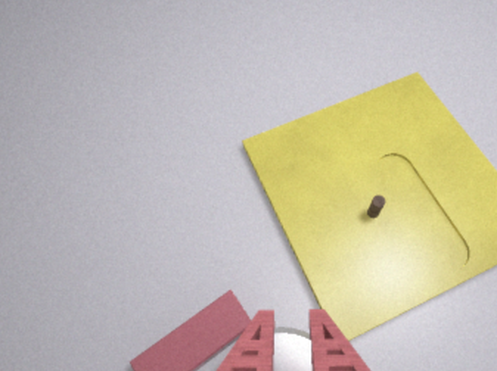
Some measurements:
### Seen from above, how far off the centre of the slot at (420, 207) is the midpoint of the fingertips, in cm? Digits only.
14.0

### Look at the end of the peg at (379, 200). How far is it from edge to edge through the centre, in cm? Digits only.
0.9

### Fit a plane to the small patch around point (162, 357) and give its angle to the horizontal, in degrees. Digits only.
0

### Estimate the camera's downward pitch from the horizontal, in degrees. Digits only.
64

